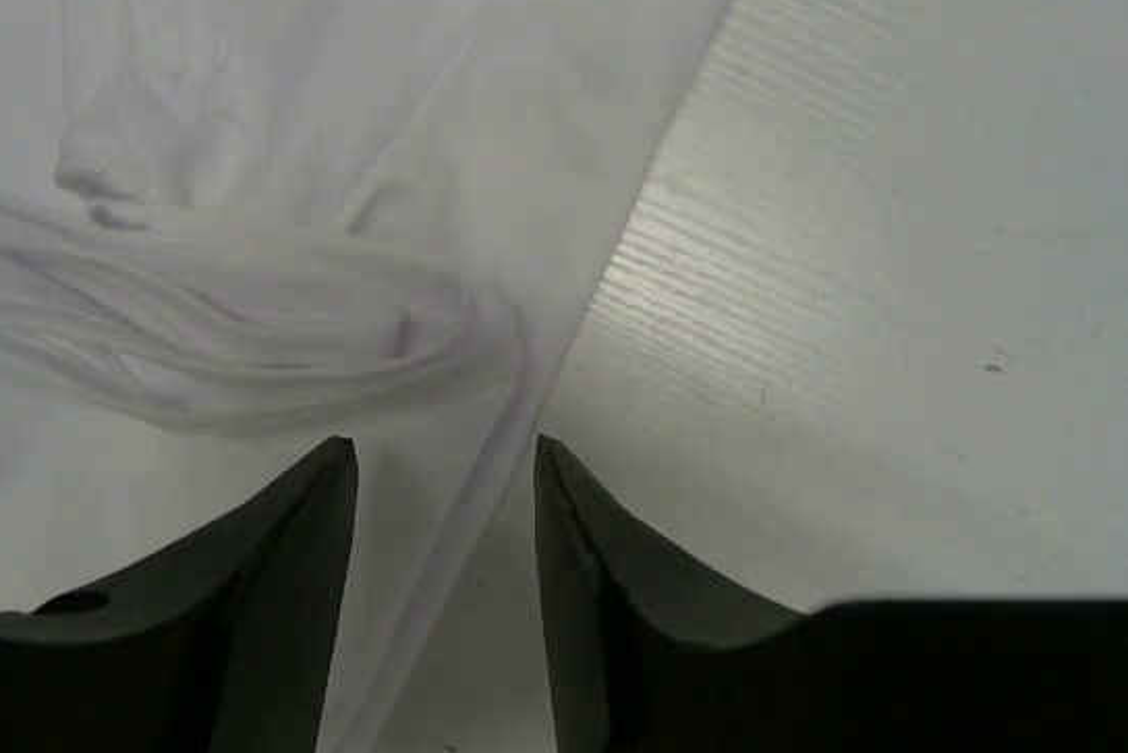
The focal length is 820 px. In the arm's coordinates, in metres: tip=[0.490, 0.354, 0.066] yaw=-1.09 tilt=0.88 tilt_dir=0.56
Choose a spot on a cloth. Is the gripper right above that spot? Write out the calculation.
Cloth: at (368, 94)
Spot straight below the gripper: (469, 434)
Gap right in the image ≈ -0.024 m
Gap up in the image ≈ 0.080 m
Image right, in the arm's axes = (cos(yaw), sin(yaw)) = (cos(-1.09), sin(-1.09)) = (0.462, -0.887)
Image up, in the arm's axes = (-sin(yaw), cos(yaw)) = (0.887, 0.462)
Move = gap right · image right + gap up · image up = -0.024 · (0.462, -0.887) + 0.080 · (0.887, 0.462) = (0.060, 0.058) m
Goal = tip + move = (0.490, 0.354) + (0.060, 0.058) = (0.550, 0.412) m
Length of the move = √(0.060² + 0.058²) = 0.083 m
Lined up (within 0.02 m)? 0.083 ≥ 0.02, so no
